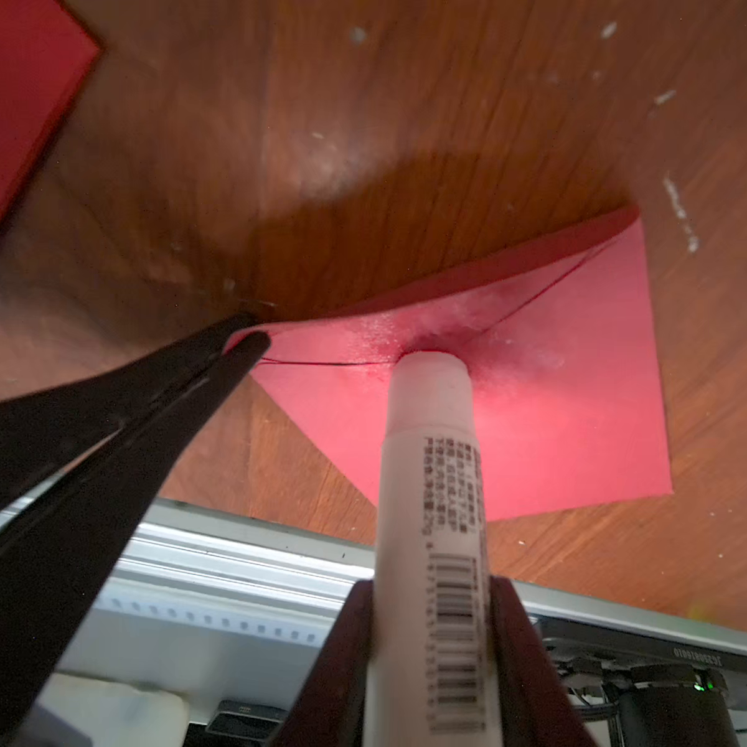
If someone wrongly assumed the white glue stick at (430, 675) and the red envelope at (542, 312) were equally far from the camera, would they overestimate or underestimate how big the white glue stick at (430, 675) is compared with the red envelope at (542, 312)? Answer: overestimate
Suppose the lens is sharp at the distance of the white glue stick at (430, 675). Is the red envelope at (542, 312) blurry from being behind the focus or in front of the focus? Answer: behind the focus
